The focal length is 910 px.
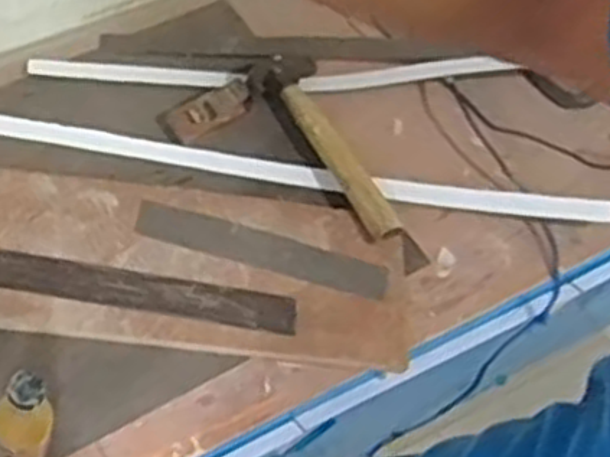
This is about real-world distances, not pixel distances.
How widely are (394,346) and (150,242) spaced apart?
300mm

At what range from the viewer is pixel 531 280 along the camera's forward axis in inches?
46.60

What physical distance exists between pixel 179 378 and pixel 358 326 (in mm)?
215

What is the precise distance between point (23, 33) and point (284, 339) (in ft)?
1.676

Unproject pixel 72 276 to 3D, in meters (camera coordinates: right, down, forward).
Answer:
(-0.258, 0.053, 0.991)

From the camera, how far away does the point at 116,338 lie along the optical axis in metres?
0.974

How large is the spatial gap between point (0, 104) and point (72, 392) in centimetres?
38.8

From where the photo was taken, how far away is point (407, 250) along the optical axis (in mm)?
1169

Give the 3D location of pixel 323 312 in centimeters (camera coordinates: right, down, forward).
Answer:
(1.5, 9.5, 106.6)

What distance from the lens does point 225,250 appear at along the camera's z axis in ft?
3.500

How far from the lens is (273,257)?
3.538 ft

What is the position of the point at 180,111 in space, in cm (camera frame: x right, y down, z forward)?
(-15.7, -14.5, 114.2)

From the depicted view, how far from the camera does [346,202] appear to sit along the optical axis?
1.143 m

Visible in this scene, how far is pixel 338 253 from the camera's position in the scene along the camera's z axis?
111.1 cm

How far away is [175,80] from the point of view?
118.3 cm

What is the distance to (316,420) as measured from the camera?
1087mm
